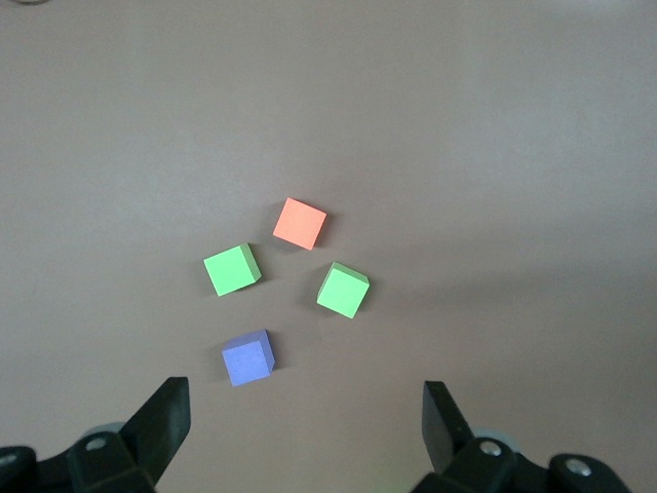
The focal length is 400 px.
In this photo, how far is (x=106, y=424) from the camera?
2.199ft

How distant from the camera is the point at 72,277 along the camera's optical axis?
646mm

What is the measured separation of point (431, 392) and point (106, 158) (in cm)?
65.9

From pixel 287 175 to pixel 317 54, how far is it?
0.632 feet

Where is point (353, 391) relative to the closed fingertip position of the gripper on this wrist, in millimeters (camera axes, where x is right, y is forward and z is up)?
(48, 510, -177)

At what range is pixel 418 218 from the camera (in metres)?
0.649

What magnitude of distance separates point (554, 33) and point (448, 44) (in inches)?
6.75

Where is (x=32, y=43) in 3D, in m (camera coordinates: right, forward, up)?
(-0.463, 0.612, 0.320)

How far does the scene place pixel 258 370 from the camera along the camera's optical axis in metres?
0.609

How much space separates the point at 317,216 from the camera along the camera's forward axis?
0.586m

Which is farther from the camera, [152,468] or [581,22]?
[581,22]

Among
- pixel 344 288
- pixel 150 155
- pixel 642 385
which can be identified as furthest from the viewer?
pixel 642 385

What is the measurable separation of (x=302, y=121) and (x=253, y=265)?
24.0 centimetres

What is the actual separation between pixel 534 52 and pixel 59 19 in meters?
0.744

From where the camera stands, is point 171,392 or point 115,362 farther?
point 115,362

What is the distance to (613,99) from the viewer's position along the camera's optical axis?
0.637 m

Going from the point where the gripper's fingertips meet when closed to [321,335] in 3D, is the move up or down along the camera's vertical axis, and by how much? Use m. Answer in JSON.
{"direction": "down", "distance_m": 0.078}

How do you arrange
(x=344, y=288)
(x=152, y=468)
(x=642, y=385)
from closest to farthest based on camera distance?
(x=152, y=468)
(x=344, y=288)
(x=642, y=385)

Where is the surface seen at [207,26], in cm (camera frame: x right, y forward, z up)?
(-19.2, 61.3, 34.9)

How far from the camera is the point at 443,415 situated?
0.405 feet

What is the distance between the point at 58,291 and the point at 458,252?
2.169ft

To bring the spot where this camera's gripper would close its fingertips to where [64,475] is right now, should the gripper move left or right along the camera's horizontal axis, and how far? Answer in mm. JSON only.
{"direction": "left", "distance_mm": 57}

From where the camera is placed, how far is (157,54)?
0.616 metres

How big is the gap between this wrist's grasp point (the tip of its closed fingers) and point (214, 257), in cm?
45.5

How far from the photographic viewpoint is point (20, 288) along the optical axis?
0.646 m

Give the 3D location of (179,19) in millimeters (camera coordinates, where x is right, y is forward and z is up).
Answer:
(-237, 611, 360)

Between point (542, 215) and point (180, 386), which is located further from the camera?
point (542, 215)
